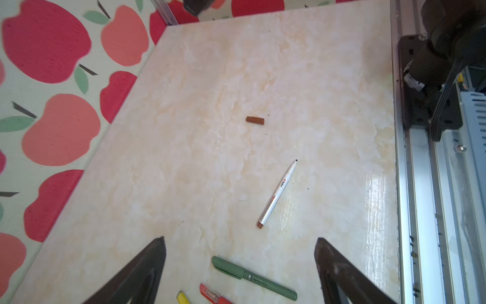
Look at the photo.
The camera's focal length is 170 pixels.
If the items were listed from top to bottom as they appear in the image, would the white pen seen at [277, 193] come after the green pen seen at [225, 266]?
No.

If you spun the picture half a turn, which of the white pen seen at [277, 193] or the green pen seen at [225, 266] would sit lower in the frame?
The white pen.

